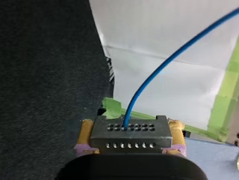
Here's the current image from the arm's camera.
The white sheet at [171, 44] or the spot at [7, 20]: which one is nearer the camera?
the spot at [7, 20]

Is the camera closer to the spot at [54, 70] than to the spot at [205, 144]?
yep

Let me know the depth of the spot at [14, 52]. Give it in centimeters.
38.5 centimeters

